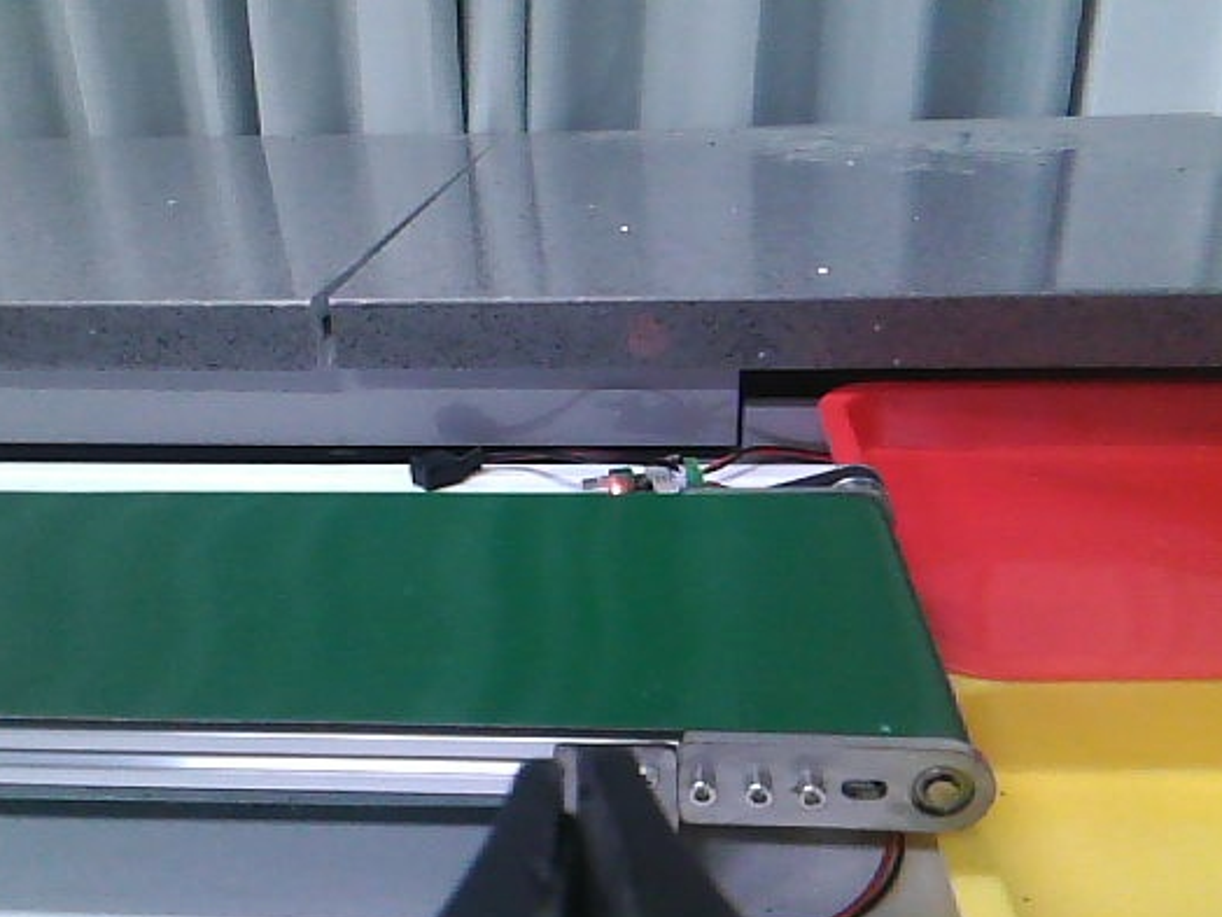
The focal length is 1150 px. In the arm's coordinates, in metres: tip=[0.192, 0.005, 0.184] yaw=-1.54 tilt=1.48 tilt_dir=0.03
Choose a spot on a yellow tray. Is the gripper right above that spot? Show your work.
Yellow tray: at (1139, 871)
Spot straight below the gripper: below the image
Offset right in the image ≈ 0.159 m
Offset up in the image ≈ 0.179 m
Image right, in the arm's axes = (cos(yaw), sin(yaw)) = (cos(-1.54), sin(-1.54)) = (0.031, -1.000)
Image up, in the arm's axes = (-sin(yaw), cos(yaw)) = (1.000, 0.031)
Move = offset right × image right + offset up × image up = 0.159 × (0.031, -1.000) + 0.179 × (1.000, 0.031) = (0.184, -0.153) m
New position = tip + move = (0.192, 0.005) + (0.184, -0.153) = (0.376, -0.148) m
Distance to move = √(0.184² + (-0.153)²) = 0.239 m
Lined up (within 0.02 m)? 0.239 ≥ 0.02, so no
